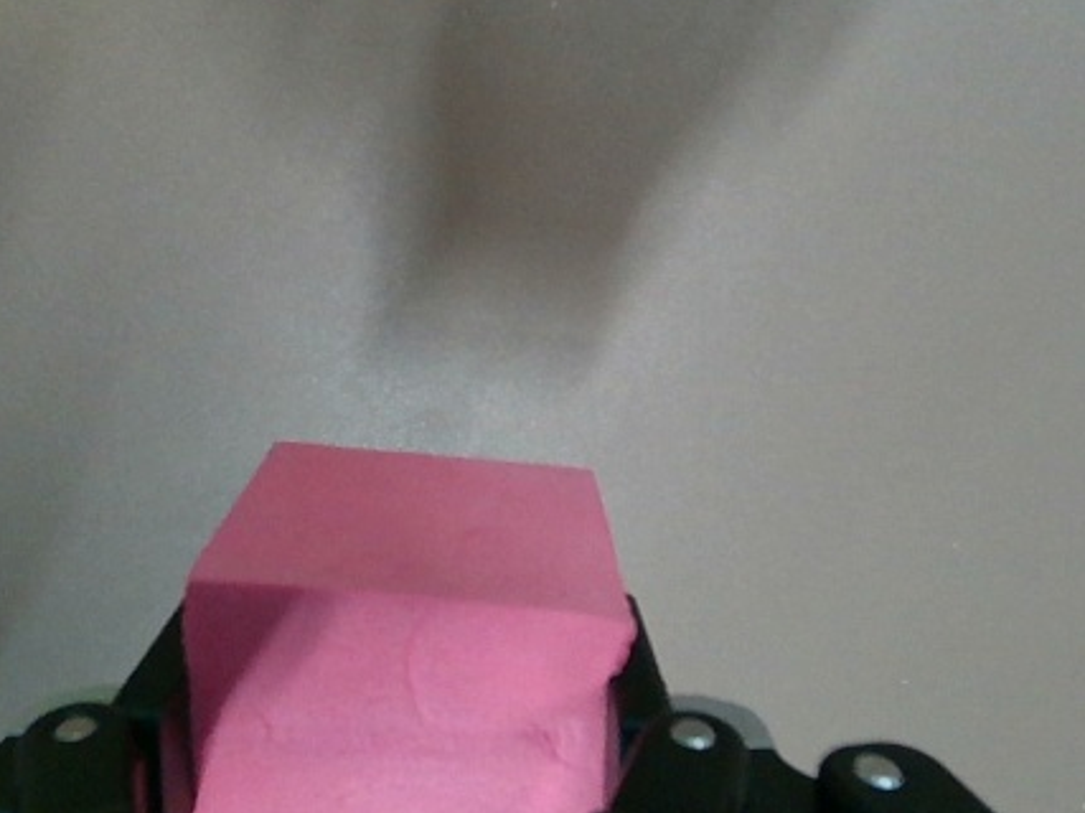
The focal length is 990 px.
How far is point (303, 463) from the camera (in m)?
0.176
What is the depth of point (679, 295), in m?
0.261
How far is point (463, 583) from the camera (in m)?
0.135
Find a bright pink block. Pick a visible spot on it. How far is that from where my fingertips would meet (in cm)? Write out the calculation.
Where the fingertips would meet: pixel (411, 672), depth: about 16.4 cm
Bright pink block: pixel (405, 621), depth: about 12.8 cm
Forward = object depth - fingertip depth = 12.8 - 16.4 = -3.6 cm
Right of the fingertips: about 0.2 cm
Down from the fingertips: about -2.0 cm
Total distance = sqrt(forward^2 + right^2 + down^2) = sqrt((-3.6)^2 + 0.2^2 + (-2.0)^2) = 4.1 cm
